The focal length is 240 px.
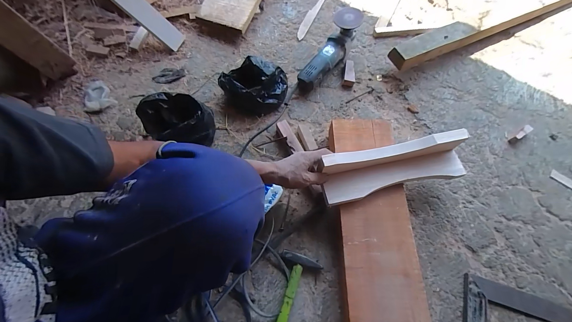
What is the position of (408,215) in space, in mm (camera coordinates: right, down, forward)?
(264, 118, 529)

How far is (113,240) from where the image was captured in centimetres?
22.1

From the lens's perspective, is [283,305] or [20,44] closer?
[283,305]

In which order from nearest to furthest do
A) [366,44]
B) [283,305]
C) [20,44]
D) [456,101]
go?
[283,305] → [20,44] → [456,101] → [366,44]

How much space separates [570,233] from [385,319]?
1.712ft

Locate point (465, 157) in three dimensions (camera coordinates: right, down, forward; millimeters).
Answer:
(485, -10, 663)

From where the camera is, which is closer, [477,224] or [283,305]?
[283,305]

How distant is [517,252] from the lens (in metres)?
0.56

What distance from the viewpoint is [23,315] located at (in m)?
0.20

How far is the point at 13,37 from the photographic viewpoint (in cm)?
54.0

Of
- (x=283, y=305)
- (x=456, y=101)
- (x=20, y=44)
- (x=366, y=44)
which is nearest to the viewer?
(x=283, y=305)

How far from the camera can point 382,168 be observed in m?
0.55

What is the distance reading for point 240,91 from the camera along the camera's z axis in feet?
2.17

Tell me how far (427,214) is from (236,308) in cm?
48.9

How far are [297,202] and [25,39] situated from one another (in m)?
0.73

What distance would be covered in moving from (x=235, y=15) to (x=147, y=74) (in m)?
0.33

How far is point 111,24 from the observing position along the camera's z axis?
2.540ft

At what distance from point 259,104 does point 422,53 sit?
1.640 feet

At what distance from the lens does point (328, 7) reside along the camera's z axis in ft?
2.99

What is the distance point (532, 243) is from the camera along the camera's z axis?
57.2cm

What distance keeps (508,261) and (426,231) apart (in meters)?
0.18

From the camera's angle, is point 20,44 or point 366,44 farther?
point 366,44

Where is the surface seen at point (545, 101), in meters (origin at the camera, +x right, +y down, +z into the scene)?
(0.786, -0.182, 0.743)
